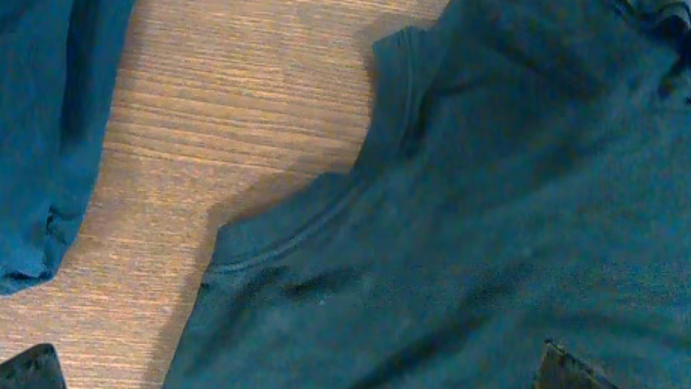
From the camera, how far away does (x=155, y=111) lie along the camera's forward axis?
0.258 metres

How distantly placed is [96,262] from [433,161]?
0.188m

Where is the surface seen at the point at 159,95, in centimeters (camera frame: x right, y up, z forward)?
(-10.2, 5.5, 26.0)

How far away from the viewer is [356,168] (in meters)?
0.273

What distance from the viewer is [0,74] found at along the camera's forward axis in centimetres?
20.9

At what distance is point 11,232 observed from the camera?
0.628 ft

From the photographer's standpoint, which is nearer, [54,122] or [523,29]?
[54,122]

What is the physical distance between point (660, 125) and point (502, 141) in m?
0.104

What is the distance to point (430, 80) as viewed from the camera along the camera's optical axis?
0.286m

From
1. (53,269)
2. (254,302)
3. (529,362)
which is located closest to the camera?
(53,269)

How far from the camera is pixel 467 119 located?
0.289 m

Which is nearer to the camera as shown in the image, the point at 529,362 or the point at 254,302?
the point at 254,302

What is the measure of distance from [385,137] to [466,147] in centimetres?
4.8

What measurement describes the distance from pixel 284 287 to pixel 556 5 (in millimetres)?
237

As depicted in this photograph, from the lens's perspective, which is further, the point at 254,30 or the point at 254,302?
the point at 254,30

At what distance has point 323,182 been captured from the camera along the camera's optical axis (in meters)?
0.267

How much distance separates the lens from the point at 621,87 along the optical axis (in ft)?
1.022

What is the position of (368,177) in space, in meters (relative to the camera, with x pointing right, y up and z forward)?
(0.012, 0.009, 0.271)

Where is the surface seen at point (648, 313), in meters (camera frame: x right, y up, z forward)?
(0.171, -0.067, 0.290)

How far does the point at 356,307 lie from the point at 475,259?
2.83 inches

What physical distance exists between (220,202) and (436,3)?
17.9 cm

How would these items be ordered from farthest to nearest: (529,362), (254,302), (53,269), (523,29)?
(523,29)
(529,362)
(254,302)
(53,269)

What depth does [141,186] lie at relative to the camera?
24.9 centimetres
